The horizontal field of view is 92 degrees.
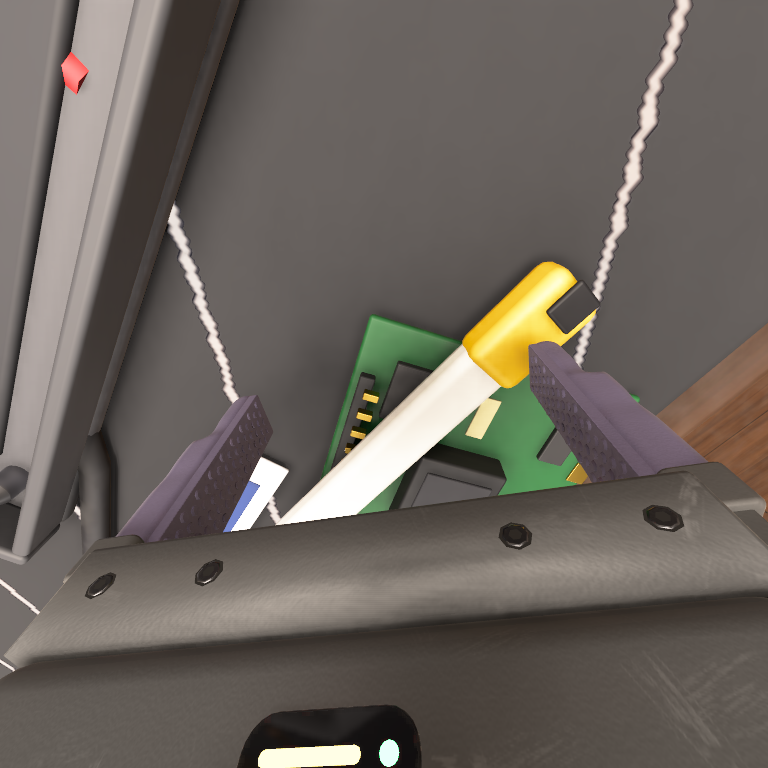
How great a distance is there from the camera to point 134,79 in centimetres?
10.6

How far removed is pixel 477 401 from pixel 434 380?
2.3 centimetres

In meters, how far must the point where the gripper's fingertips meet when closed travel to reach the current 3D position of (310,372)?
0.062

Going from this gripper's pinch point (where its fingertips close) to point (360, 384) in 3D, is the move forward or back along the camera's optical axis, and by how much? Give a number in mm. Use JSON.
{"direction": "forward", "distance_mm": 35}

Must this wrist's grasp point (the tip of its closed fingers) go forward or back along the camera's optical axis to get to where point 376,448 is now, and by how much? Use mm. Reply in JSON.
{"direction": "forward", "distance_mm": 30}

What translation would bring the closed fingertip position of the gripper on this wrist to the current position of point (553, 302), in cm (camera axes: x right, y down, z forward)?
(6.6, -3.6, -0.3)

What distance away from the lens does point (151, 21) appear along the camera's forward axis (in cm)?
10.0

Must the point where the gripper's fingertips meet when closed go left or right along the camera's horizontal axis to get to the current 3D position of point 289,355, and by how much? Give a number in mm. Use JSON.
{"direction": "left", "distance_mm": 52}

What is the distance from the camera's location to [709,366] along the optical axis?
0.624 feet

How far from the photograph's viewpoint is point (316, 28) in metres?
0.131

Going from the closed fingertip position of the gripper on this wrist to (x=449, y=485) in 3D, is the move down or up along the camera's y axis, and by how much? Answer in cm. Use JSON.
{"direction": "down", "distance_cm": 5.2}

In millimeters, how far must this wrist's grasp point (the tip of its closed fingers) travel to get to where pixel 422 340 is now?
41

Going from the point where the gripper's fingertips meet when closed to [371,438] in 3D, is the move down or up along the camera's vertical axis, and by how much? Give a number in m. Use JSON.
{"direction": "down", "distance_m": 0.025}

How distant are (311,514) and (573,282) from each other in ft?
0.551

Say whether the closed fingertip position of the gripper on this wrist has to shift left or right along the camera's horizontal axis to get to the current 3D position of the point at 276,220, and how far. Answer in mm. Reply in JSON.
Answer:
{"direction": "left", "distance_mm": 50}

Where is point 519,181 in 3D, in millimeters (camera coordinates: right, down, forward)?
(56, -84, 152)

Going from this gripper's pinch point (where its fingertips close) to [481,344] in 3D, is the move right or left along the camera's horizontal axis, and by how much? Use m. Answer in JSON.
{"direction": "right", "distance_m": 0.039}

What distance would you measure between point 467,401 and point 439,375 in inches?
0.74

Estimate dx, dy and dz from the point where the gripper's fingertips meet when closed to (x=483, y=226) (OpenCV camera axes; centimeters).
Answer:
(4.0, -7.2, 0.8)

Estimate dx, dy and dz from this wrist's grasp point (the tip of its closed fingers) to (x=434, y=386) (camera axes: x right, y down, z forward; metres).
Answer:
(0.020, -0.002, 0.018)
